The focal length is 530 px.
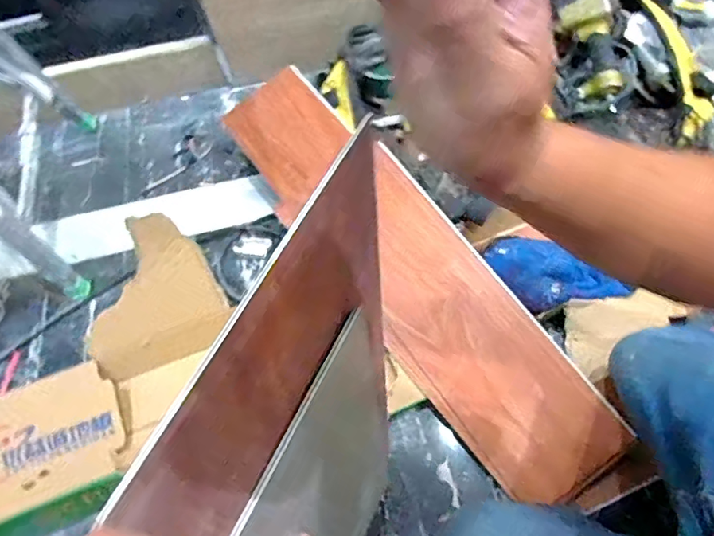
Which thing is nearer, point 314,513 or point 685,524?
point 685,524

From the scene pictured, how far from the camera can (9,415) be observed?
0.90 m

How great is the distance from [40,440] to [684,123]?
1234mm

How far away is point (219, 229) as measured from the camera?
1.12 meters

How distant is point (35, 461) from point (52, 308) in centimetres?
31.1

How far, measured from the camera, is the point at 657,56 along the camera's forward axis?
101.6 centimetres

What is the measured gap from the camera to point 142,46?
1.27 metres

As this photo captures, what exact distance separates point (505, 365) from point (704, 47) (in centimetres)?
99.7

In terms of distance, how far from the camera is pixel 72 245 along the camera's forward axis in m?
1.14

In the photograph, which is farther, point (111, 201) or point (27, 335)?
point (111, 201)

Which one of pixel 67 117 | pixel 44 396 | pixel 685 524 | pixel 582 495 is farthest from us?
pixel 67 117

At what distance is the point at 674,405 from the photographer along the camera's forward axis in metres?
0.57

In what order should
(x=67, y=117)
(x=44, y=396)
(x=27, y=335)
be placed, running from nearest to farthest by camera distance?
(x=44, y=396), (x=27, y=335), (x=67, y=117)

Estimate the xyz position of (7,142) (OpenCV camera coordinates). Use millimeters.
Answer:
(-799, -285, 1307)

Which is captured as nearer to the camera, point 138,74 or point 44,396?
point 44,396

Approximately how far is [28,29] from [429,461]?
1.15 meters

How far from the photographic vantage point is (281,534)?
28.25 inches

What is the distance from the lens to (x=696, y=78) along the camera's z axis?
0.97m

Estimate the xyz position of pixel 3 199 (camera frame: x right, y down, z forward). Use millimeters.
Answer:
(-581, -111, 936)

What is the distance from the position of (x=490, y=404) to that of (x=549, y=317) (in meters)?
0.19

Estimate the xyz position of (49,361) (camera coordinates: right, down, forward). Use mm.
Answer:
(-545, 169, 992)

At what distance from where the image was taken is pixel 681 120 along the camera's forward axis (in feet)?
3.08

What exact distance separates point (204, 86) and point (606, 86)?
92.6 centimetres
